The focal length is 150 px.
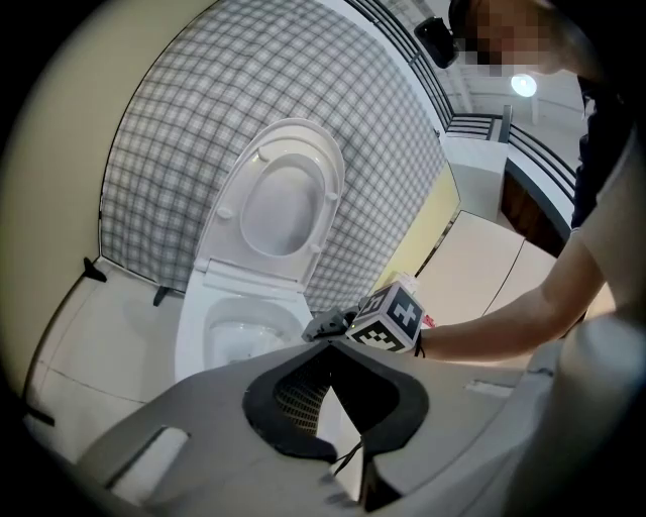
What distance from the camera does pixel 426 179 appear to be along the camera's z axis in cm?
100.7

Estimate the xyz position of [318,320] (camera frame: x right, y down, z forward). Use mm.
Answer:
(-14, 122, 291)

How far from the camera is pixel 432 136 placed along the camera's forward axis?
834mm

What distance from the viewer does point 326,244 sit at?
0.882 metres

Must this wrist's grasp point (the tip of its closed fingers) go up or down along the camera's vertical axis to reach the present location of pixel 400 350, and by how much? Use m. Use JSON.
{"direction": "down", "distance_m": 0.057}

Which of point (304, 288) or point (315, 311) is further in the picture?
point (315, 311)

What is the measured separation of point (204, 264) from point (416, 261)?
5.798 ft

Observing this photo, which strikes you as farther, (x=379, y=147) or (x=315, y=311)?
(x=315, y=311)

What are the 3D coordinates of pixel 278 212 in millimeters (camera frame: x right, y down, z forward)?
(-154, -152, 472)

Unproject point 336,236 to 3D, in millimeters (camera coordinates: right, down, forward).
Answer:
(66, -132, 886)

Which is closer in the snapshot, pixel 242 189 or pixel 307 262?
pixel 242 189

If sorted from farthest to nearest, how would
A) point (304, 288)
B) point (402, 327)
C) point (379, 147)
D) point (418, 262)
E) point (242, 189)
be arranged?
point (418, 262) > point (379, 147) > point (304, 288) > point (242, 189) > point (402, 327)

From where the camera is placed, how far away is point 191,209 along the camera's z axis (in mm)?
505

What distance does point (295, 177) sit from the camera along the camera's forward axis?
0.457m

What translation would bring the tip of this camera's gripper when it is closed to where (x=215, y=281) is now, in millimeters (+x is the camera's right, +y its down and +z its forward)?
(-301, 5, 244)

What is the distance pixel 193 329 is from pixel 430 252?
7.009 feet

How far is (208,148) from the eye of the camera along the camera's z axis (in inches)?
16.86

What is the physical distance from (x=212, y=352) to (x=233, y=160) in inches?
26.74

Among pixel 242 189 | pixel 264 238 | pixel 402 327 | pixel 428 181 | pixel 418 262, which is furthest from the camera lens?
pixel 418 262

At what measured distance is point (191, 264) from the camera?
23.60 inches

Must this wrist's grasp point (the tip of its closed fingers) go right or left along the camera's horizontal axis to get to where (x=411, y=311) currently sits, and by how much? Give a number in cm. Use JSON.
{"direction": "right", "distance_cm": 10.1}

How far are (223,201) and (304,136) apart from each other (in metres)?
0.295

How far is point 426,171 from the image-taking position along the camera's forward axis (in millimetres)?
968

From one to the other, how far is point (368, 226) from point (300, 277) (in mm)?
628

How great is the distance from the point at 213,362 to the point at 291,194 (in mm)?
553

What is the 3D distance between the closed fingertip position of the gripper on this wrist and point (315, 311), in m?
1.098

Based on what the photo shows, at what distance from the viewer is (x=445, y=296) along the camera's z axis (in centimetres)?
143.7
